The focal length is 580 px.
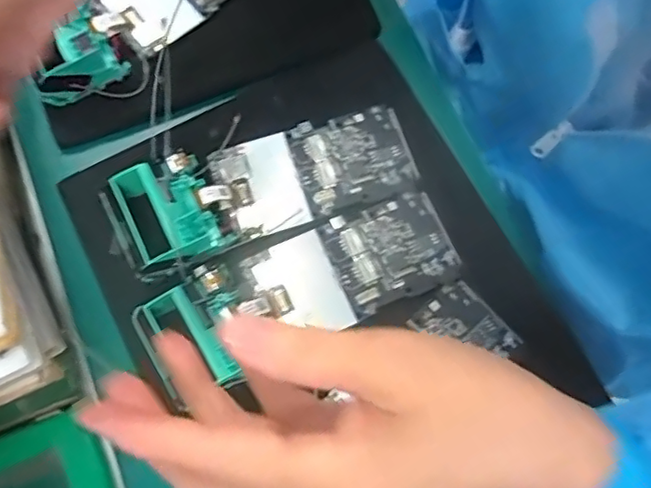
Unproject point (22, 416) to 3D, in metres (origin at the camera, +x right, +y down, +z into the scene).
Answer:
(-0.185, 0.105, 0.353)

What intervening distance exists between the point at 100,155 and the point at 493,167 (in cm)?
27.8

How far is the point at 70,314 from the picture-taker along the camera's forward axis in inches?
14.81

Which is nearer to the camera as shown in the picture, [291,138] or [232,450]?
[232,450]

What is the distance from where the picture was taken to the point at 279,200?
38.7 cm

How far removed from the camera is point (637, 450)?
0.685ft

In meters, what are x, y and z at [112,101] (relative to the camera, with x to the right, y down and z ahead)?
(-0.151, -0.101, 0.411)

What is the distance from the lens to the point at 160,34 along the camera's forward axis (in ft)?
1.368

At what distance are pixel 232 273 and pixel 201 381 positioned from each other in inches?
5.79

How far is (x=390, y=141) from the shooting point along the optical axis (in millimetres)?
398

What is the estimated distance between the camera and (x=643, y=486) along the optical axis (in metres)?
0.201

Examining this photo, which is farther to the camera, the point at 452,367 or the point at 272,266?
the point at 272,266

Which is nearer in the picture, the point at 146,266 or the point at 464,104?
the point at 146,266

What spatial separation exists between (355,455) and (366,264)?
0.210m

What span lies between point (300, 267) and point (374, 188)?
2.87 inches

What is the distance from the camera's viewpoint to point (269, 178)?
1.284 ft

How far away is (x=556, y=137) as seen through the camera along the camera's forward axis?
294 millimetres

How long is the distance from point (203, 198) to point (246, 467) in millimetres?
223

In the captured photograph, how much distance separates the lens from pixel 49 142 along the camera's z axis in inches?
15.82

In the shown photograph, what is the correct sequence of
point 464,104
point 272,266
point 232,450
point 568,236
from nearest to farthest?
1. point 232,450
2. point 568,236
3. point 272,266
4. point 464,104

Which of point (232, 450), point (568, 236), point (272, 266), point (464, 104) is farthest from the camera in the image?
point (464, 104)

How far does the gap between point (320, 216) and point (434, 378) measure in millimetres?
210

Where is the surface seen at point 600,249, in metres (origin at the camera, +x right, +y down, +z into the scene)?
(0.146, 0.003, 0.307)
